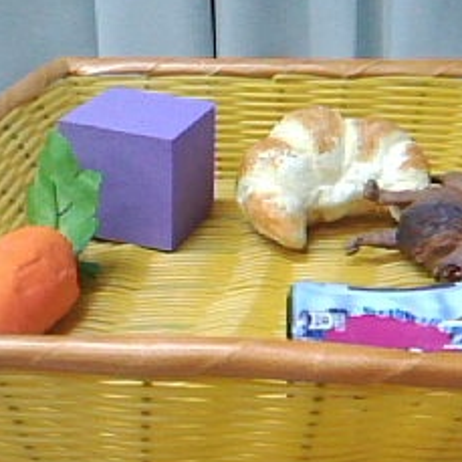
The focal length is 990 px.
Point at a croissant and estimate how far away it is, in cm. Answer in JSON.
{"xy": [327, 168], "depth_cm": 49.7}
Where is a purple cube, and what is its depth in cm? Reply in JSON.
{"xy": [140, 162], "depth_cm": 47.6}
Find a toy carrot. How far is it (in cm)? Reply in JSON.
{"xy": [19, 275], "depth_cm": 38.3}
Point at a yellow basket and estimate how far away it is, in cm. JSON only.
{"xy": [188, 404], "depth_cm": 26.2}
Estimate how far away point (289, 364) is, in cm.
24.8
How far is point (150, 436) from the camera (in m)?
0.274
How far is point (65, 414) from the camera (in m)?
0.268
